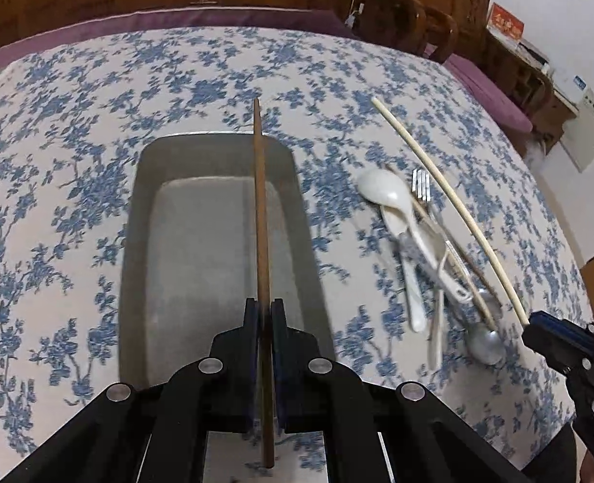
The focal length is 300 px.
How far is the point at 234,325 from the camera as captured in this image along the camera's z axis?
8.14 inches

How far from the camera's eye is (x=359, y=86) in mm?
427

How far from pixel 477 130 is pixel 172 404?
0.613 meters

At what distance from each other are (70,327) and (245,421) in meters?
0.192

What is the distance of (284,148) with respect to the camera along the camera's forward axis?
0.777 ft

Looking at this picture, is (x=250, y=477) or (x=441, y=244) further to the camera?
(x=441, y=244)

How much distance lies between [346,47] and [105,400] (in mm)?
660

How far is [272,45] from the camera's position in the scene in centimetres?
45.5

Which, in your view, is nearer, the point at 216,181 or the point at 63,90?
the point at 216,181

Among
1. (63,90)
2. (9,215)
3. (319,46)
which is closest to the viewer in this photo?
(9,215)

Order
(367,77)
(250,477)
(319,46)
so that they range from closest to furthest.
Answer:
(250,477) → (367,77) → (319,46)

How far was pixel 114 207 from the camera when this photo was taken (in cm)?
23.1

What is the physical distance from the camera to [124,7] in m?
0.739

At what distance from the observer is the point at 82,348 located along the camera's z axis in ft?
0.548

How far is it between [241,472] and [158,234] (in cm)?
19.5

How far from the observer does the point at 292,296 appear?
0.229 metres

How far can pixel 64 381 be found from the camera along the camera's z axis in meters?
0.150

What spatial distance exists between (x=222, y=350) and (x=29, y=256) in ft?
0.775

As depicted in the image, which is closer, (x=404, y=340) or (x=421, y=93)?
(x=404, y=340)

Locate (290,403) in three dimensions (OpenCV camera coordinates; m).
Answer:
(-0.001, 0.042, 0.069)

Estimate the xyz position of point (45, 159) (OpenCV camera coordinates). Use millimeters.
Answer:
(-278, -92, 234)

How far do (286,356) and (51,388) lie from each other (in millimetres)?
200

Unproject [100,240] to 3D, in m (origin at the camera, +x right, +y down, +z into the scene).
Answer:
(-0.166, 0.000, 0.213)
